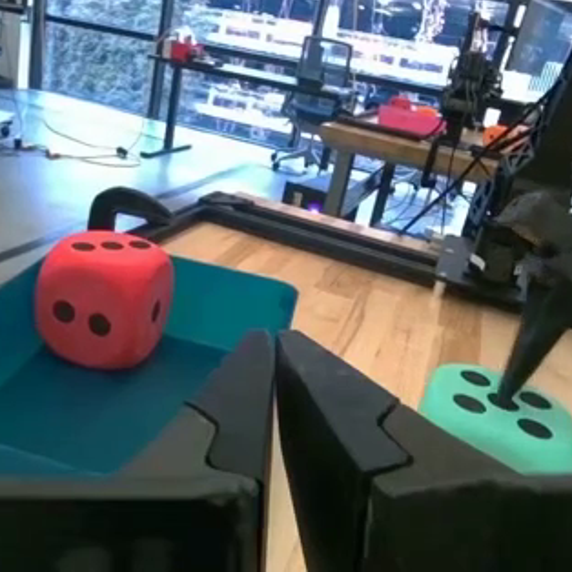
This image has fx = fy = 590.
- gripper aperture needed for the red die near column 104, row 274?
- I'd put it at 9.6 centimetres.
- In this image, which is closer: the red die near column 104, row 274 or the turquoise die near column 521, row 432?
- Going with the turquoise die.
